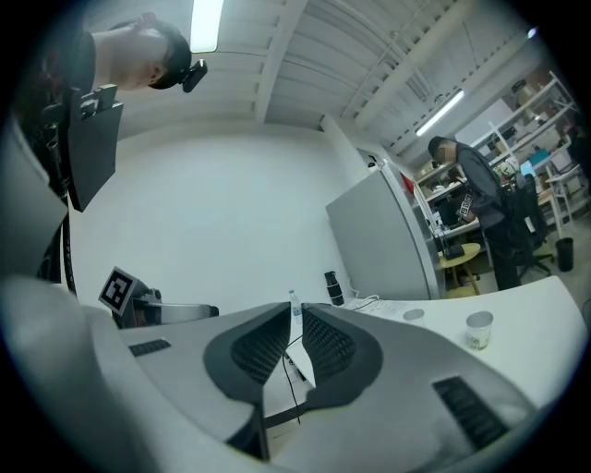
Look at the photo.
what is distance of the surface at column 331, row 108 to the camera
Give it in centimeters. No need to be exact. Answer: About 155 centimeters
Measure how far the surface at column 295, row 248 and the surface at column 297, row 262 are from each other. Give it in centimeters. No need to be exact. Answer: About 11 centimeters
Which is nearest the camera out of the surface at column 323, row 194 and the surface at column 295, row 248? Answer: The surface at column 295, row 248
